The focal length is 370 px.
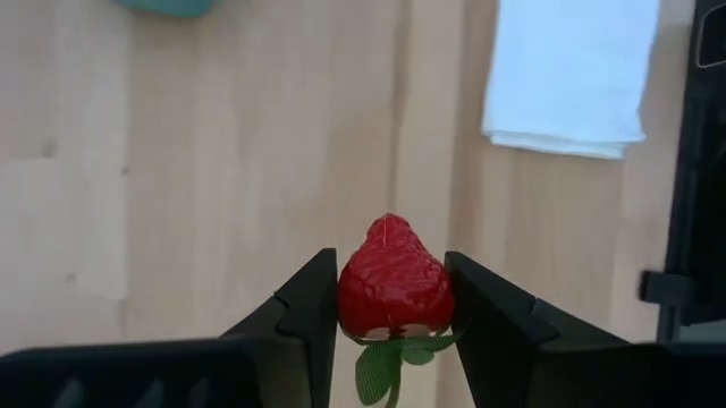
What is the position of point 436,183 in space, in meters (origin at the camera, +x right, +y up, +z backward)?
(0.053, 0.019, -0.276)

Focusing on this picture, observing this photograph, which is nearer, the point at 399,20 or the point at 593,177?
the point at 399,20

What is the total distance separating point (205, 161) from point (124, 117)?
0.063m

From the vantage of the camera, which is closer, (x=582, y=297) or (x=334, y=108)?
(x=334, y=108)

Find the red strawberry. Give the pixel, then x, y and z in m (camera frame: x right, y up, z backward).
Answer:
(395, 288), at (0.007, -0.019, -0.086)

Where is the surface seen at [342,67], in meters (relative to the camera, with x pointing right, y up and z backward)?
(-0.017, 0.101, -0.265)

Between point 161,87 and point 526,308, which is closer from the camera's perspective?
point 526,308

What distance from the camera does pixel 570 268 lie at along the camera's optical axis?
0.952 feet

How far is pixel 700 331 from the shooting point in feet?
1.000

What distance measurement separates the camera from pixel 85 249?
257 millimetres

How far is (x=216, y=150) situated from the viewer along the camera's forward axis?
261 millimetres

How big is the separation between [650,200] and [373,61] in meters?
0.245

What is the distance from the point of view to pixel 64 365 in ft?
0.115

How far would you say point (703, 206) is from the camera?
29.4cm

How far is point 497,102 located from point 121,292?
30.5cm

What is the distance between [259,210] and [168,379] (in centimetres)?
23.8

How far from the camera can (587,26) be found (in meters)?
0.271

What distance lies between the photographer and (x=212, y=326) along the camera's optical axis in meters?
0.269
